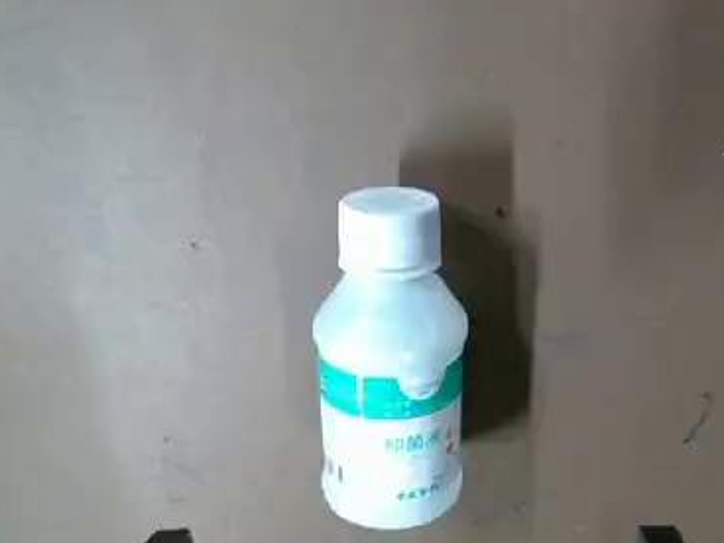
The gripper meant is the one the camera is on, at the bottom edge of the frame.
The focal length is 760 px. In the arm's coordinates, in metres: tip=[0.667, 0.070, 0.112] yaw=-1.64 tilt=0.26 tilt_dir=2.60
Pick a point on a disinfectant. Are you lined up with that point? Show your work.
Disinfectant: pixel (388, 372)
Where the gripper would land: (469, 358)
Error right in the image ≈ -0.021 m
Error up in the image ≈ 0.003 m
Image right, in the arm's axes = (cos(yaw), sin(yaw)) = (cos(-1.64), sin(-1.64)) = (-0.069, -0.998)
Image up, in the arm's axes = (-sin(yaw), cos(yaw)) = (0.998, -0.069)
Move = error right * image right + error up * image up = -0.021 * (-0.069, -0.998) + 0.003 * (0.998, -0.069) = (0.004, 0.021) m
Goal = tip + move = (0.667, 0.070) + (0.004, 0.021) = (0.671, 0.091) m
Distance to move = sqrt(0.004^2 + 0.021^2) = 0.021 m
Lined up (within 0.02 m)? 0.021 >= 0.02, so no
